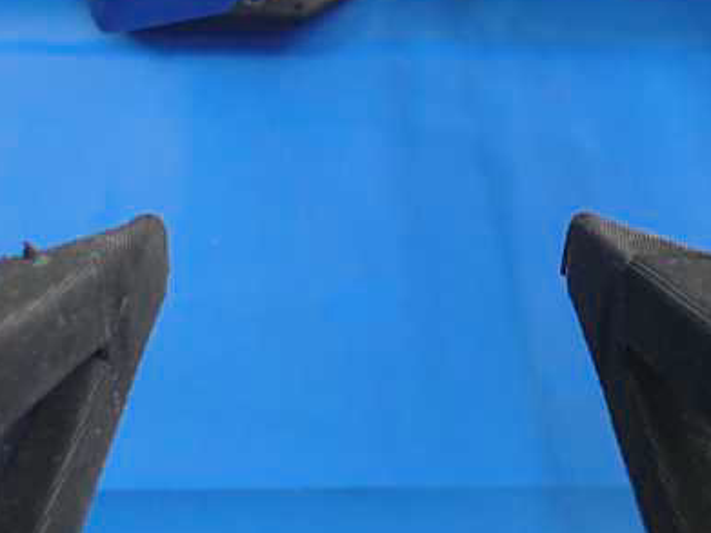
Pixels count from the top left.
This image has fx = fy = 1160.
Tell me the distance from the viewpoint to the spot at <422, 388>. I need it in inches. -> About 19.1 in.
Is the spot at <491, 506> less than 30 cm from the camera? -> nope
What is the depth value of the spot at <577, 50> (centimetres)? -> 63.9 cm.
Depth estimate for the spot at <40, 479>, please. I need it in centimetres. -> Approximately 13.3 cm.
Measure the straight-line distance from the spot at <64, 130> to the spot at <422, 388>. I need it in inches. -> It comes to 8.8 in.
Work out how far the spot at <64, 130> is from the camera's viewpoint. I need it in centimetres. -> 56.6 cm.
